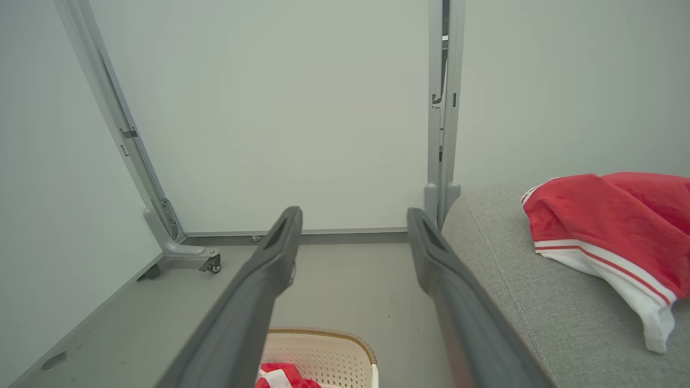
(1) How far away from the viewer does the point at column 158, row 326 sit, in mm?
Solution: Somewhere near 742 mm.
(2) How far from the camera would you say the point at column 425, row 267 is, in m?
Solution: It's roughly 0.085 m from the lens.
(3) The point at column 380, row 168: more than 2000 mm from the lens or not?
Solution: No
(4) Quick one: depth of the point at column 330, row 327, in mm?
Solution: Depth: 672 mm.
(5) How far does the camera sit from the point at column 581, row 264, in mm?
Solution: I'd estimate 287 mm.
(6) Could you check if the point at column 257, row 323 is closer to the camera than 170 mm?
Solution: Yes
